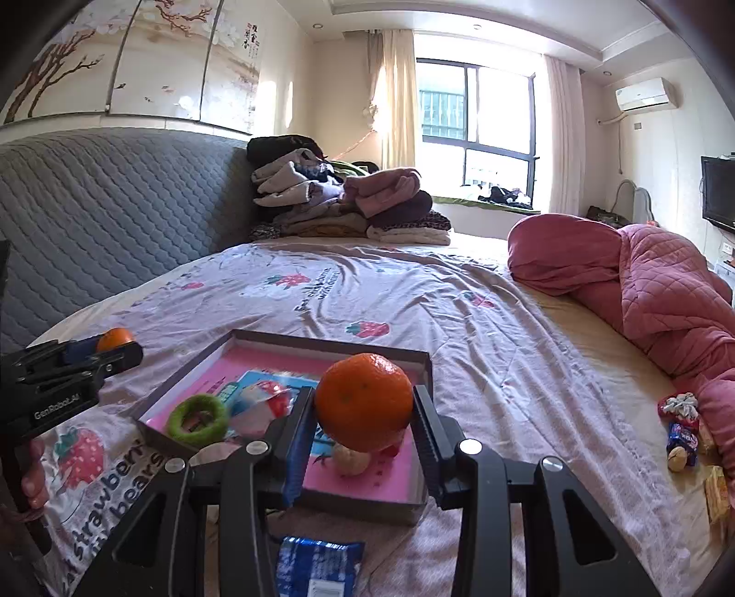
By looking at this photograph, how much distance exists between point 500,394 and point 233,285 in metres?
0.61

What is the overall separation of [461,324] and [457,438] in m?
0.44

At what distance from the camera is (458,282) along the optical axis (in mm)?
659

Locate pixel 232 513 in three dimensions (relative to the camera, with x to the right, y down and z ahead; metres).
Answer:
(-0.030, 0.043, 0.047)

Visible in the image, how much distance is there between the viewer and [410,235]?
1.20 m

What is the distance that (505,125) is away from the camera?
2.56 m

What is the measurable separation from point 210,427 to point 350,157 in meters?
2.82

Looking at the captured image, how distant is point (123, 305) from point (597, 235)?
50.97 inches

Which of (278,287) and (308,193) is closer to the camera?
(278,287)

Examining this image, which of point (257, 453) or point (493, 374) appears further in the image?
point (493, 374)

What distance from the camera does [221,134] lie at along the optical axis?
4.097ft

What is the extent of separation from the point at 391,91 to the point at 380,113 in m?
0.27

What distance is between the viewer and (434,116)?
2.74 metres

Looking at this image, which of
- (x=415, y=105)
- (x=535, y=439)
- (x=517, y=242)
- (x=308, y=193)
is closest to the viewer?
(x=535, y=439)

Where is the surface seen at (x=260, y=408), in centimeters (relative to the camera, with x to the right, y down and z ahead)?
(-9.3, 7.8, 23.2)

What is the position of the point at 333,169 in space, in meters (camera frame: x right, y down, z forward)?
(-0.189, -0.915, 1.520)

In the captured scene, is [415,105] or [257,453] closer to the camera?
[257,453]

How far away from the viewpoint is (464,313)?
0.53 metres

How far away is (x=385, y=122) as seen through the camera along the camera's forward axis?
220.0 cm

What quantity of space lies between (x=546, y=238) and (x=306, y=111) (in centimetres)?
270.5

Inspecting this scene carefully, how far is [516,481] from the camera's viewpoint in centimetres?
6.1

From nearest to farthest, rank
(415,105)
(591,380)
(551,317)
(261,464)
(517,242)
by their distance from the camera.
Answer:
(261,464) → (591,380) → (551,317) → (517,242) → (415,105)

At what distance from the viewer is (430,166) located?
118.52 inches
